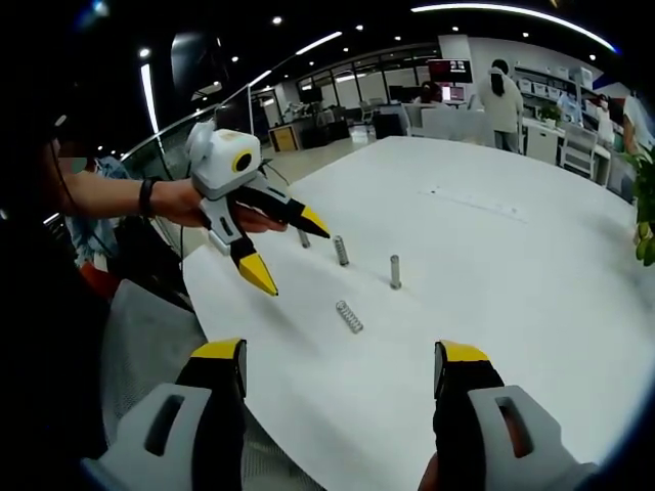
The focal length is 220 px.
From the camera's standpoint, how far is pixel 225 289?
1.285 ft

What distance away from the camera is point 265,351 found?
272mm

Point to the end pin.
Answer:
(303, 238)

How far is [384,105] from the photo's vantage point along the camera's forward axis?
164.06 inches

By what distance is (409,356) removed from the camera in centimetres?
22.5

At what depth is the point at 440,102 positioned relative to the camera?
1.632 metres

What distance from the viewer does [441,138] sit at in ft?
3.416

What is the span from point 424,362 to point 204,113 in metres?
6.887

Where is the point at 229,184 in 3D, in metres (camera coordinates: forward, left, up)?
(0.211, 0.117, 0.072)

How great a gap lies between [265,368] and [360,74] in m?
6.792

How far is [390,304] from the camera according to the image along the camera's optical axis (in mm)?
290

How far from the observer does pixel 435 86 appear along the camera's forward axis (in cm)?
154.4

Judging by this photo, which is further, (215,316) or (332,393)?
(215,316)

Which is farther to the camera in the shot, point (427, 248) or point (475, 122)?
point (475, 122)

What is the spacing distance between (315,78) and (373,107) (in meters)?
1.953

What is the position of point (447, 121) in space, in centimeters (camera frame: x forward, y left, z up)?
(99.0, -65.7, 76.0)

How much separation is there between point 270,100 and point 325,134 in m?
2.200

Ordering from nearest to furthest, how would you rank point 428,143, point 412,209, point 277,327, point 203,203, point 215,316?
point 203,203, point 277,327, point 215,316, point 412,209, point 428,143
